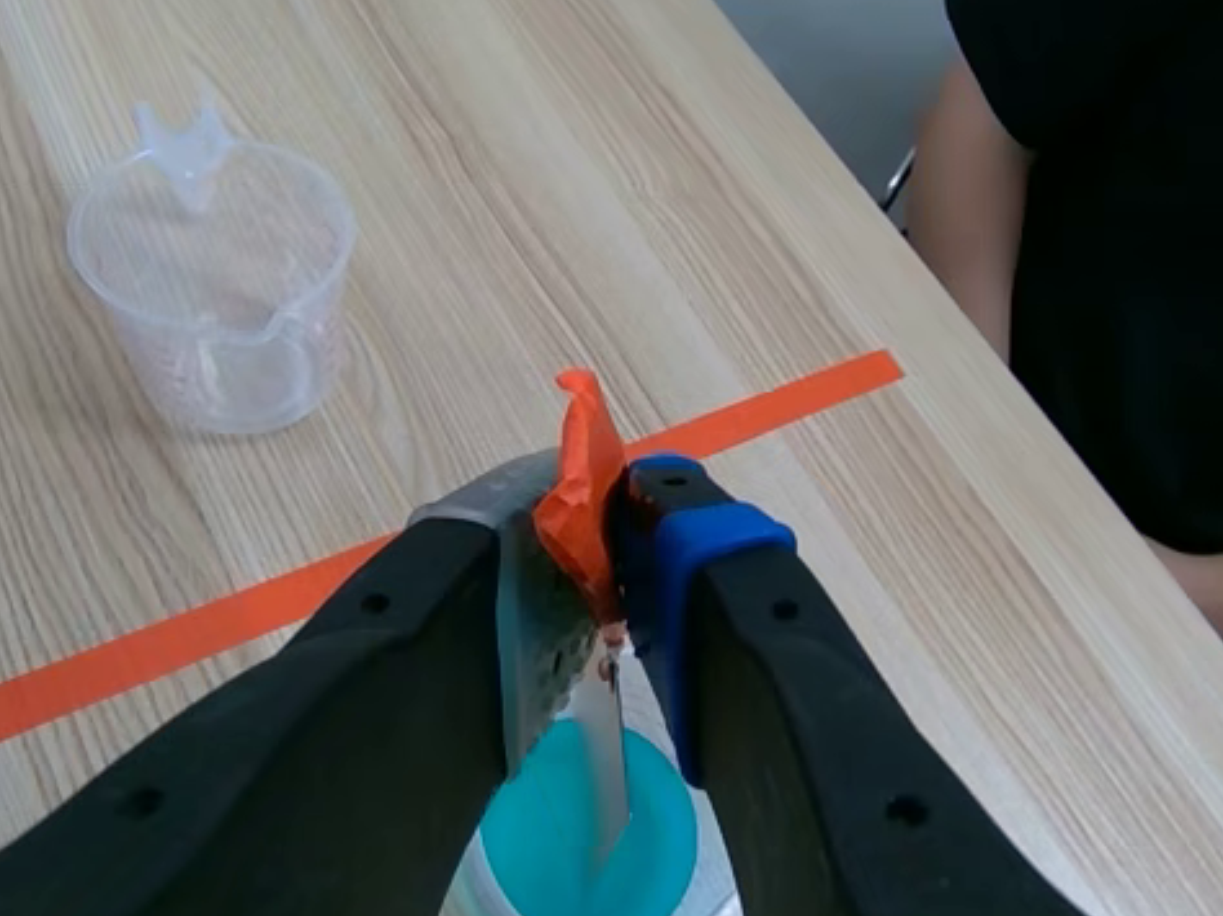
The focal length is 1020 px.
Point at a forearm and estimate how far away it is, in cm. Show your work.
Location: (968, 176)
Opposite edges: (908, 202), (1021, 214)
Apparent size = sqrt((1021 - 908)^2 + (214 - 202)^2) = 114 px
Actual size ≈ 7.9 cm
Distance = focal length * actual size / apparent size = 1020 * 7.9 / 114 = 70.7 cm
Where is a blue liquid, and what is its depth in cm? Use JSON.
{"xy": [615, 906], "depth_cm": 34.3}
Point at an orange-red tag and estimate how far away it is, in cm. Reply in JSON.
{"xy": [568, 514], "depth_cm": 11.1}
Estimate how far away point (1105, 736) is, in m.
0.456
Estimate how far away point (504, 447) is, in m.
0.445
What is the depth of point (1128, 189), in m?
0.642
